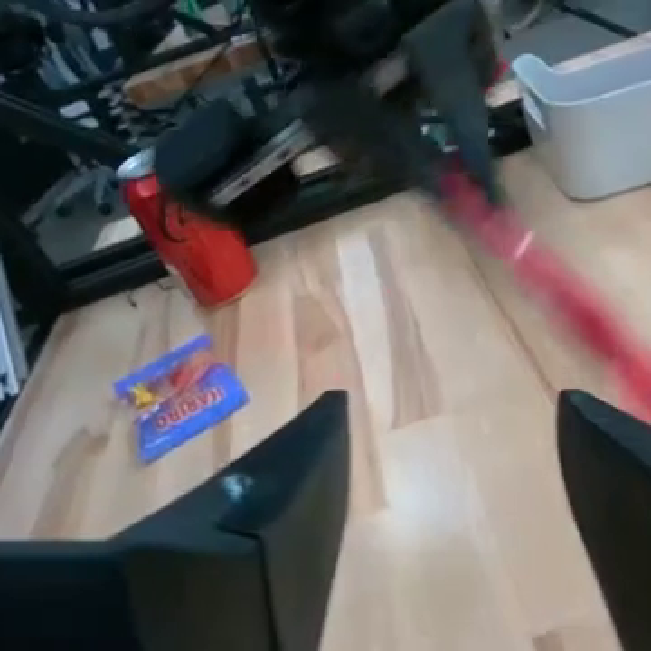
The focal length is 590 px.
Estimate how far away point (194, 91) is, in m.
1.446
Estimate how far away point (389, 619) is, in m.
0.246
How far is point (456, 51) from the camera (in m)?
0.191
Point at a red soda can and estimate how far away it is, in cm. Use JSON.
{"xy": [205, 254], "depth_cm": 44.8}
